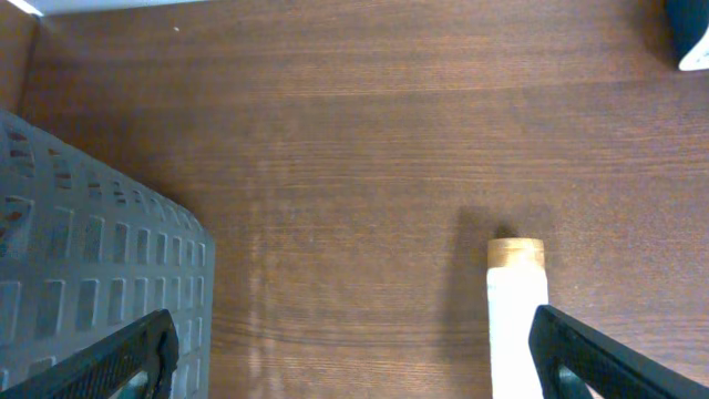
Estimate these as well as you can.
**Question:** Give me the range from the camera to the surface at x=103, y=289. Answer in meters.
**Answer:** 0.214 m

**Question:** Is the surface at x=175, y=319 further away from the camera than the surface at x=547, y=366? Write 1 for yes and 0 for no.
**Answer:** 1

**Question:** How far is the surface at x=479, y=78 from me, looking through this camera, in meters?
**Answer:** 0.402 m

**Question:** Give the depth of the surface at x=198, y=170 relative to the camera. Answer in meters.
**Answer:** 0.423 m

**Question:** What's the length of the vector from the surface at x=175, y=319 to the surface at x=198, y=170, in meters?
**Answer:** 0.187 m

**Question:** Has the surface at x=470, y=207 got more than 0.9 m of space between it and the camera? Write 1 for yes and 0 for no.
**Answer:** 0

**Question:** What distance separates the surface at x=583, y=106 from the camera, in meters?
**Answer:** 0.381 m

